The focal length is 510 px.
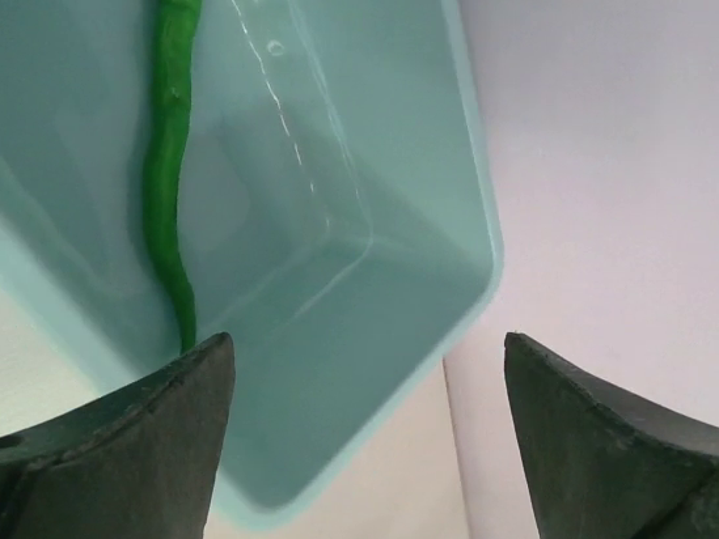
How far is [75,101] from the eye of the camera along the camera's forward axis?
0.268 metres

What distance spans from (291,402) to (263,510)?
67 mm

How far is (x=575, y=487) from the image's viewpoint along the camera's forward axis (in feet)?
0.310

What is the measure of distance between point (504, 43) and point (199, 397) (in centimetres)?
31.3

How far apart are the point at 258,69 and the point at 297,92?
0.090 feet

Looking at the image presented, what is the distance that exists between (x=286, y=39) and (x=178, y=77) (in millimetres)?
65

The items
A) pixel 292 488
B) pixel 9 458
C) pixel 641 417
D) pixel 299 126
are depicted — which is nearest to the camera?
pixel 9 458

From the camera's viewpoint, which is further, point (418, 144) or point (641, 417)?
point (418, 144)

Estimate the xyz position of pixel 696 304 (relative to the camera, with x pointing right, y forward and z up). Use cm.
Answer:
(22.0, 32.3, -2.3)

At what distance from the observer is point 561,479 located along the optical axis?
102mm

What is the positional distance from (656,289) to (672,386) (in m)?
0.082

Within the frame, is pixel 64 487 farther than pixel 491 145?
No

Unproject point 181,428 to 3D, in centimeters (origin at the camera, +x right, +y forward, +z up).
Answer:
(-3.7, 10.7, -3.3)

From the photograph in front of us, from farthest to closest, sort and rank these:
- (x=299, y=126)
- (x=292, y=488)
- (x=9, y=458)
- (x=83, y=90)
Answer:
(x=299, y=126) → (x=83, y=90) → (x=292, y=488) → (x=9, y=458)

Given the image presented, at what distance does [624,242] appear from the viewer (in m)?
0.341

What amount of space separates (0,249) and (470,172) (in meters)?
0.210

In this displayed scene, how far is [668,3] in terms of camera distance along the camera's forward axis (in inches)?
10.28

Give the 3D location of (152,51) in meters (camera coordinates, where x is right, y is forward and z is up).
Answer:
(-0.113, 0.284, 0.119)

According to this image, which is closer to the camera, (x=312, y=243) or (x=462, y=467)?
(x=312, y=243)

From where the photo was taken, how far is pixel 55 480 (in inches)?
2.58

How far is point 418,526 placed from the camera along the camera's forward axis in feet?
1.966

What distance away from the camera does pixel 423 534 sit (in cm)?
61.1

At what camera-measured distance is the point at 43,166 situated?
0.265 meters
